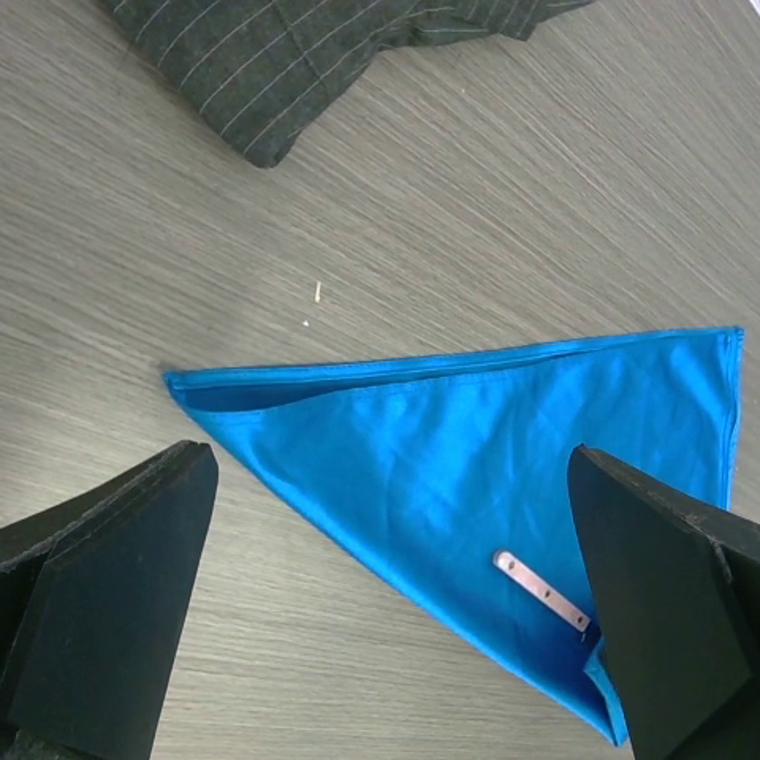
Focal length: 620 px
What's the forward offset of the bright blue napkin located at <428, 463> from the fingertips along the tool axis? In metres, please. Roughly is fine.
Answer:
About 0.12 meters, forward only.
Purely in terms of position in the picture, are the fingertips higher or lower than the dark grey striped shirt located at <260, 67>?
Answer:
The fingertips are lower in the picture.
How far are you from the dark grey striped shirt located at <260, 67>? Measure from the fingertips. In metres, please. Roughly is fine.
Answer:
I estimate 0.19 meters.
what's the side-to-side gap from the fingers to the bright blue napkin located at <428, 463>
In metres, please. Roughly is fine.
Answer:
0.02 meters right to line up with the bright blue napkin located at <428, 463>.
